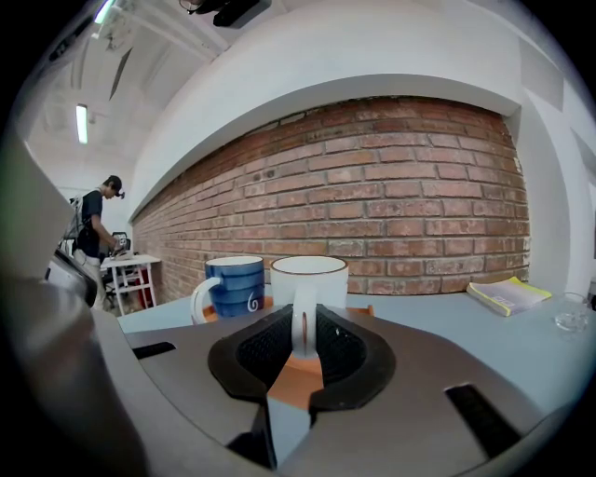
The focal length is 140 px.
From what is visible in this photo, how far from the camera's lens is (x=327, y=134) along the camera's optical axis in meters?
0.43

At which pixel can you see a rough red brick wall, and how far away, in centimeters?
[391, 186], 36.4 centimeters

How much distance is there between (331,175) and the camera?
1.413ft

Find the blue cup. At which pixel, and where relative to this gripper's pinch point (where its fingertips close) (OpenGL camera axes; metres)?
[234,284], offset (-0.067, 0.002, -0.034)

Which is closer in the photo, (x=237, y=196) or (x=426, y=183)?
(x=426, y=183)

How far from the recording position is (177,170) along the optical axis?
72.8 centimetres

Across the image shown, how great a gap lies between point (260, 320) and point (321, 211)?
0.40 metres

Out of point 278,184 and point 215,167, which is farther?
point 215,167

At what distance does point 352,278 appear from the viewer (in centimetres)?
41.2

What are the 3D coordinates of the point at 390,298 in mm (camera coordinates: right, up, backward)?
(255, -176, -350)

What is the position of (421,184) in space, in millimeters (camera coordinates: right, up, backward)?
(353, 157, -329)

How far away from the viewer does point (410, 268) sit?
1.140 ft

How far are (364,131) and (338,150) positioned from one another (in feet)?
0.37

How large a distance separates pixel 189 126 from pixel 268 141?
2.005 feet

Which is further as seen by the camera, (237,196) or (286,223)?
(237,196)

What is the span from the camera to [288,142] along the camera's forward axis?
1.603 feet

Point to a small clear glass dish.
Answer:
(571, 318)

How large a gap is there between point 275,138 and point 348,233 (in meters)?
0.49

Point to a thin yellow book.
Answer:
(507, 293)

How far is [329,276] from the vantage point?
0.379 feet

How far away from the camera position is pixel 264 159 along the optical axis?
1.745 ft

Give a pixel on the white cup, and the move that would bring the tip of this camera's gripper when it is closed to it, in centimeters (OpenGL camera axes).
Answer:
[309,278], offset (1.3, 2.0, -0.7)
